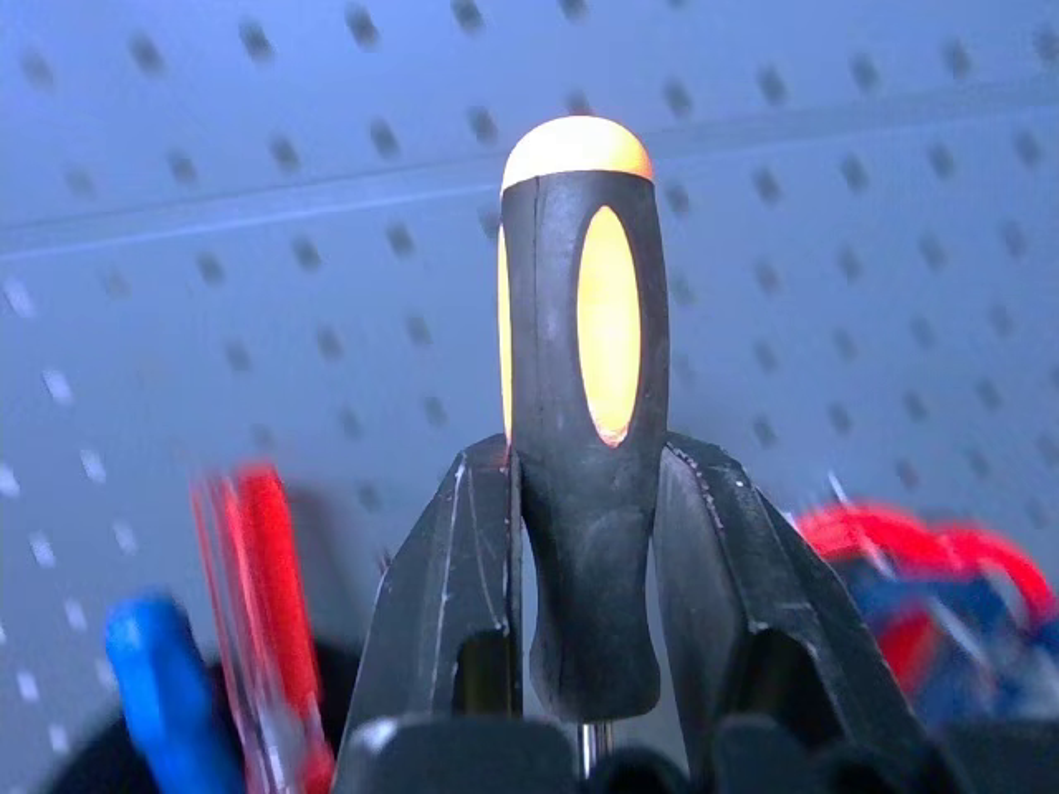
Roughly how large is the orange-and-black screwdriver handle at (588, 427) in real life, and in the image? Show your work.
True span ≈ 8.8 cm
Opposite edges: (573, 118), (604, 721)
Apparent span = √((604 - 573)² + (721 - 118)²) = 604 px
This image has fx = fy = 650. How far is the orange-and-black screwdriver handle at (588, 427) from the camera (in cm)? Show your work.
Depth = focal length × true span / apparent span = 650 × 8.8 / 604 = 9.5 cm
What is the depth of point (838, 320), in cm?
19.3
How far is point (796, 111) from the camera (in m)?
0.177
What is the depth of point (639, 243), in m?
0.092
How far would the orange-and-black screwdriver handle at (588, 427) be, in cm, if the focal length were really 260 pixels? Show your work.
Depth = focal length × true span / apparent span = 260 × 8.8 / 604 = 3.8 cm
